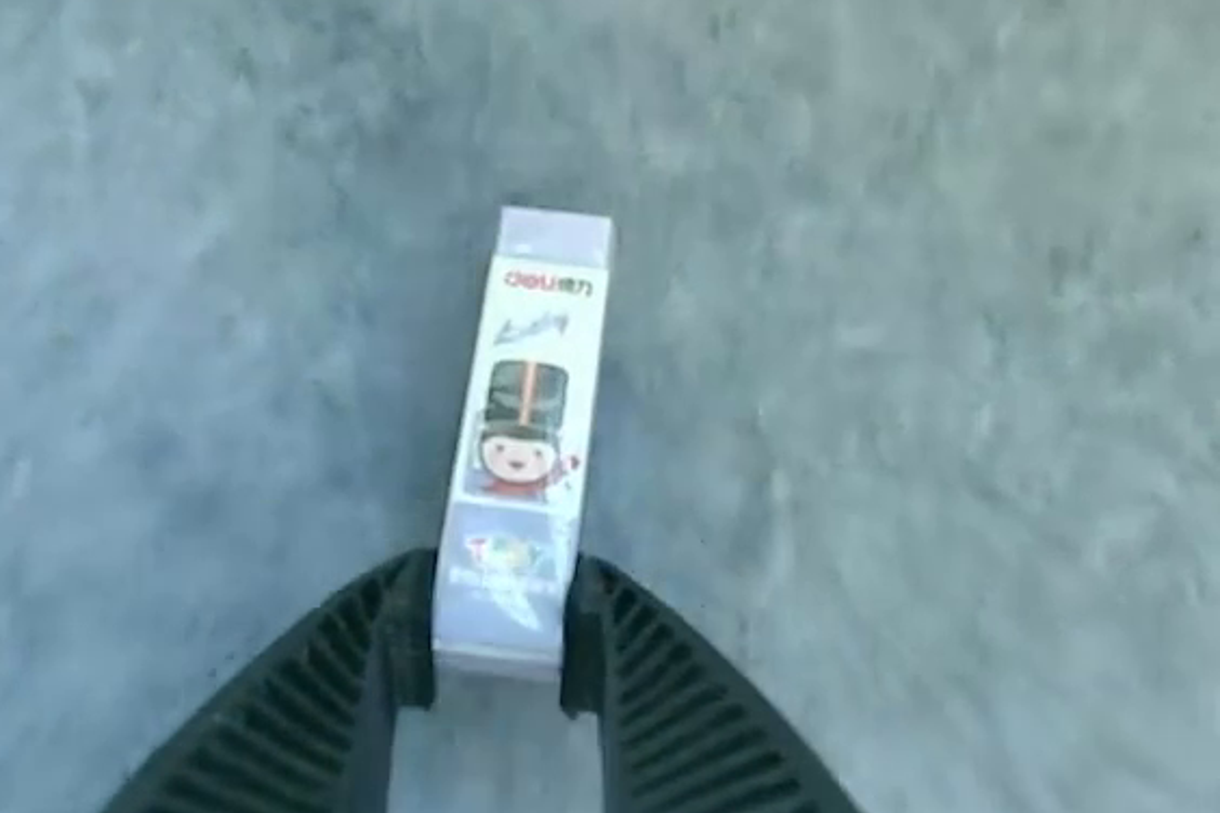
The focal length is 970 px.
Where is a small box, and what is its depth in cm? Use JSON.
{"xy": [511, 535], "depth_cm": 11.9}
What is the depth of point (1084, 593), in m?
0.141
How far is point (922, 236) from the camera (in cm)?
15.3
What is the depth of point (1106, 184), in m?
0.156
